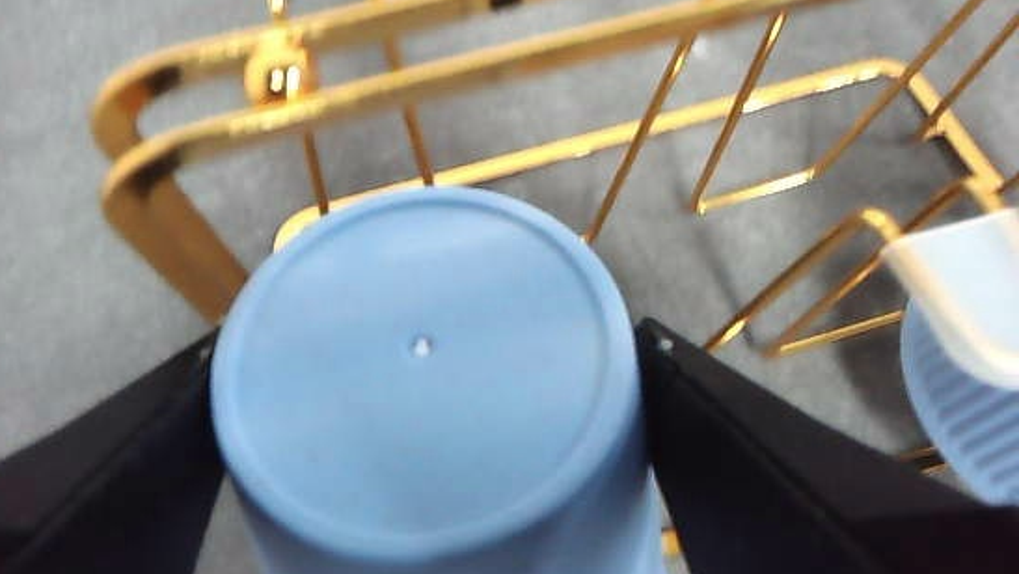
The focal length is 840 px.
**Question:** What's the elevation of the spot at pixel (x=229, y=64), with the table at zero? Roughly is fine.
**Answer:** Around 173 millimeters

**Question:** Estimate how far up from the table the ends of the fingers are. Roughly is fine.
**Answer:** Around 132 millimeters

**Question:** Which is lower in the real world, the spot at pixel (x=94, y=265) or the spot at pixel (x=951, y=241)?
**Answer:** The spot at pixel (x=94, y=265)

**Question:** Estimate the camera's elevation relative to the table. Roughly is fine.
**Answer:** Around 262 millimeters

